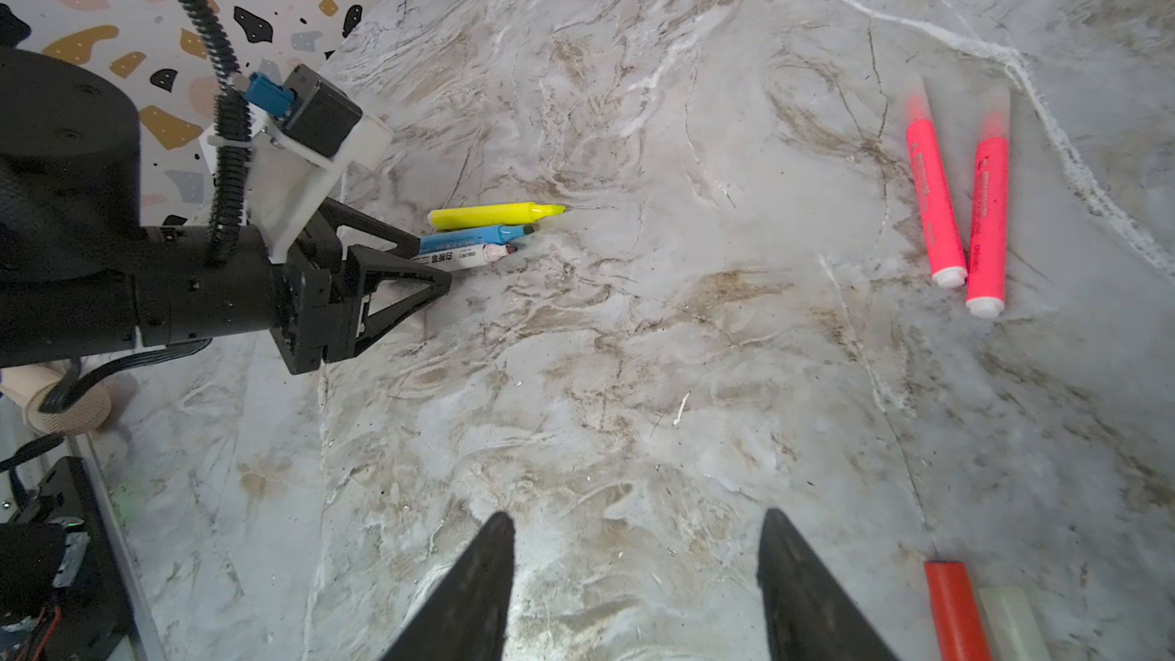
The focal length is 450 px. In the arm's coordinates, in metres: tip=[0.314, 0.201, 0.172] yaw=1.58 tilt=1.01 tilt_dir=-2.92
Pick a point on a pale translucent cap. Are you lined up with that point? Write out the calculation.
Pale translucent cap: at (1014, 633)
Going straight down, the gripper lands at: (736, 547)
Error right in the picture ~ 0.108 m
Error up in the picture ~ -0.027 m
Picture right, in the arm's axes = (cos(yaw), sin(yaw)) = (cos(1.58), sin(1.58)) = (-0.009, 1.000)
Picture up, in the arm's axes = (-sin(yaw), cos(yaw)) = (-1.000, -0.009)
Move = error right * picture right + error up * picture up = 0.108 * (-0.009, 1.000) + (-0.027) * (-1.000, -0.009) = (0.026, 0.108) m
Target = tip + move = (0.314, 0.201) + (0.026, 0.108) = (0.340, 0.309) m
Distance to move = sqrt(0.026**2 + 0.108**2) = 0.111 m
Lined up (within 0.02 m)? 0.111 >= 0.02, so no
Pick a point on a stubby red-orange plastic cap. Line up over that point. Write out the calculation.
Stubby red-orange plastic cap: at (957, 625)
Going straight down, the gripper lands at: (736, 547)
Error right in the picture ~ 0.086 m
Error up in the picture ~ -0.025 m
Picture right, in the arm's axes = (cos(yaw), sin(yaw)) = (cos(1.58), sin(1.58)) = (-0.009, 1.000)
Picture up, in the arm's axes = (-sin(yaw), cos(yaw)) = (-1.000, -0.009)
Move = error right * picture right + error up * picture up = 0.086 * (-0.009, 1.000) + (-0.025) * (-1.000, -0.009) = (0.024, 0.086) m
Target = tip + move = (0.314, 0.201) + (0.024, 0.086) = (0.338, 0.287) m
Distance to move = sqrt(0.024**2 + 0.086**2) = 0.089 m
Lined up before moving (within 0.02 m)? 0.089 >= 0.02, so no
